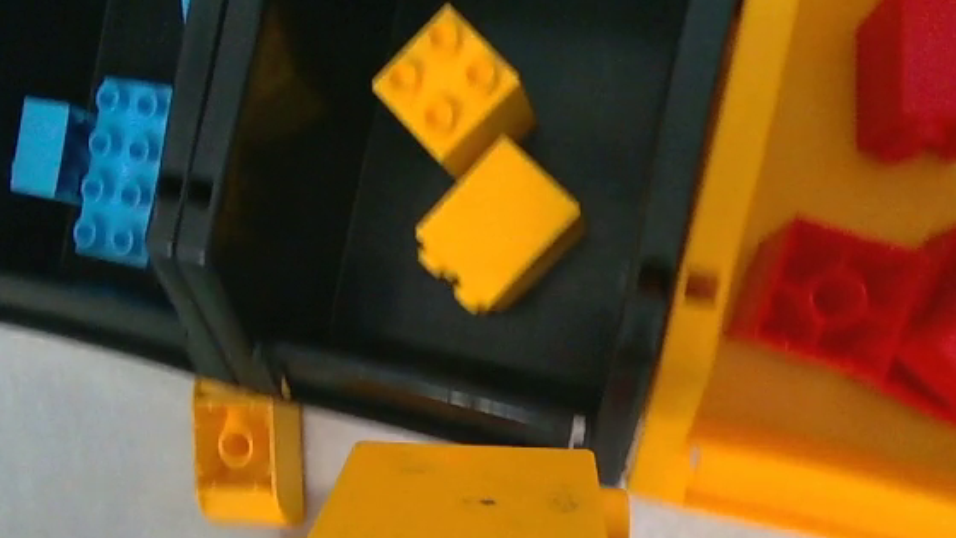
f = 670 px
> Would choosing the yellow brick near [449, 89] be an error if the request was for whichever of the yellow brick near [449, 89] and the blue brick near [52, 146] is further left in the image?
yes
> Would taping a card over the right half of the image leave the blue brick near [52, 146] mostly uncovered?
yes
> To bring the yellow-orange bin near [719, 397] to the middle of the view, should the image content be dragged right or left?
left
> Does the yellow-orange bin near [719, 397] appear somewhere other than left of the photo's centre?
yes
